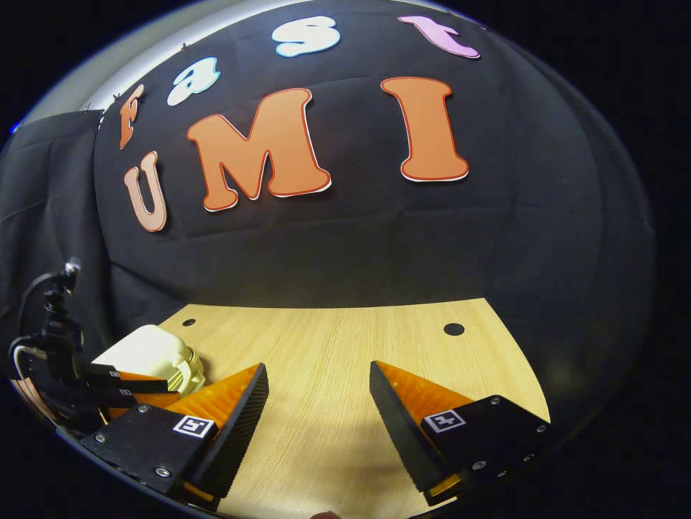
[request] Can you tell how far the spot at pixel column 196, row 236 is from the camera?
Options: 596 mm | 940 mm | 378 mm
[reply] 596 mm
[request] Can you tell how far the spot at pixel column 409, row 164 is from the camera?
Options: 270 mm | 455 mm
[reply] 455 mm
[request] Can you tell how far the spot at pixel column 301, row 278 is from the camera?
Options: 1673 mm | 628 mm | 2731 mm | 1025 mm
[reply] 628 mm
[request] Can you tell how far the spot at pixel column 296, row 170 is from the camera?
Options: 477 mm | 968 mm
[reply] 477 mm
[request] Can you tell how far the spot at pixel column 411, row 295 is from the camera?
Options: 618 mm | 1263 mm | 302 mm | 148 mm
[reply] 618 mm
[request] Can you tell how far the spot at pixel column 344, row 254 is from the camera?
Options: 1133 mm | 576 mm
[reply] 576 mm
